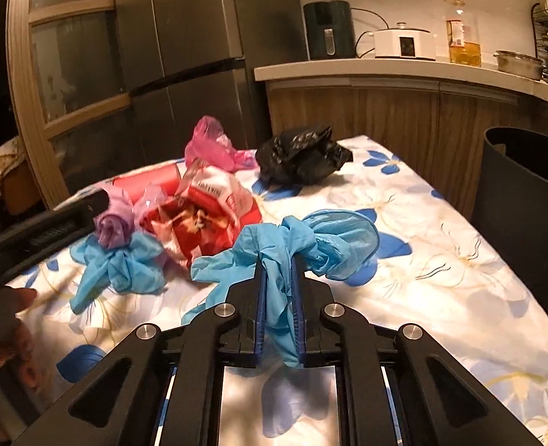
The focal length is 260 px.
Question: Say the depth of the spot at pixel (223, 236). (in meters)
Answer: The camera is 0.188 meters from the spot at pixel (223, 236).

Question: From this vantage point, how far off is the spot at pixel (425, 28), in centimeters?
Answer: 78.9 centimeters from the camera.

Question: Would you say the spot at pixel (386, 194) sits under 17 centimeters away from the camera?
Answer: nope

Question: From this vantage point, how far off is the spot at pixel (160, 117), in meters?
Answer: Maybe 0.999 meters.

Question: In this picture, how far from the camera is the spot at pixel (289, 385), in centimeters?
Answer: I'd estimate 12.4 centimeters.

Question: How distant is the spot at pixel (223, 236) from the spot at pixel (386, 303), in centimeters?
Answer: Just about 12.7 centimeters.

